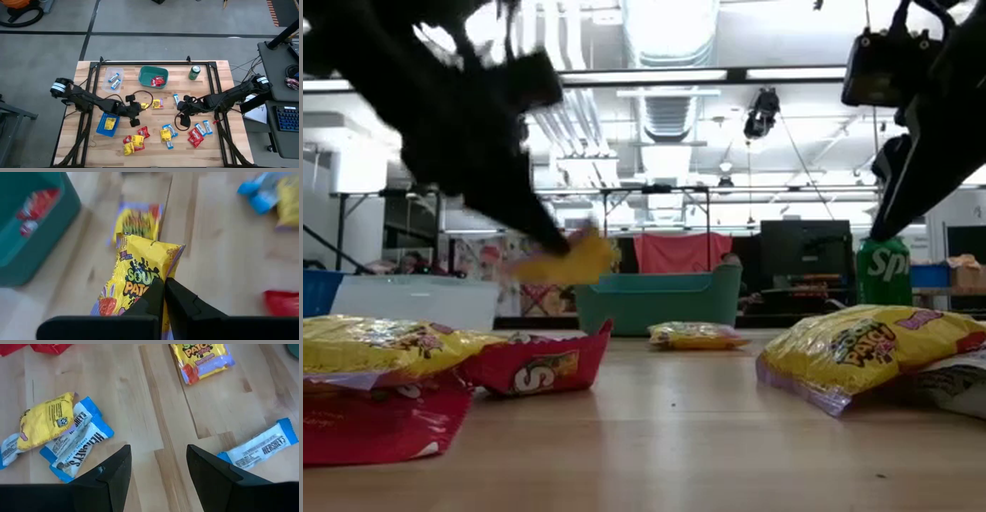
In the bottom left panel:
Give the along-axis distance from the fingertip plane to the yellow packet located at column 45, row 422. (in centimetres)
Close to 7.0 centimetres.
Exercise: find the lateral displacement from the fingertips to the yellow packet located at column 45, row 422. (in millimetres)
Should be 130 millimetres to the left.
